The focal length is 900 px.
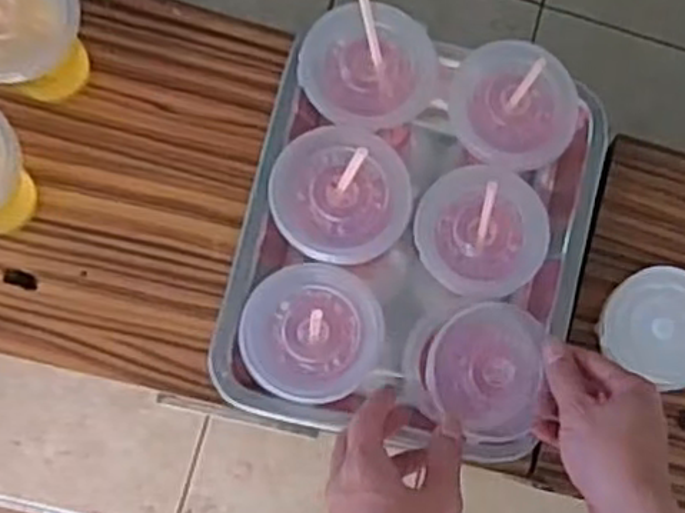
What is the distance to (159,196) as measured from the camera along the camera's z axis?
75.0 cm

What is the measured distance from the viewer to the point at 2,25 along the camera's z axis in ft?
2.242

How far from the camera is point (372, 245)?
63.1cm

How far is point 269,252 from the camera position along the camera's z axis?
695 mm

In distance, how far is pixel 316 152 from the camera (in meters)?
0.640

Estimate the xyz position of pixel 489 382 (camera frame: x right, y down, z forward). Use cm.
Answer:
(10.0, 8.5, 59.5)

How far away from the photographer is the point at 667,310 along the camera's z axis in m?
0.661

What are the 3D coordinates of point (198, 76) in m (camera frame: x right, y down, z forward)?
(-0.102, -0.135, 0.767)

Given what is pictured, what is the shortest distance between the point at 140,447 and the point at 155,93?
2.174 feet

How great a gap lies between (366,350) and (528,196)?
15.4 cm

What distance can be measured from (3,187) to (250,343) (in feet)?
0.626

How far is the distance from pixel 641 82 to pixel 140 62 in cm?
78.8

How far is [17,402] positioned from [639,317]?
0.925 meters

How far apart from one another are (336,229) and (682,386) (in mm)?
284

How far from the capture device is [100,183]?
75.0 centimetres

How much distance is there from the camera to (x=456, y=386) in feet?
1.917

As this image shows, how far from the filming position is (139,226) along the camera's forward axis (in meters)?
0.745

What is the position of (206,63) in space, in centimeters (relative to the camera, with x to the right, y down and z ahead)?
(-9.6, -14.6, 76.7)
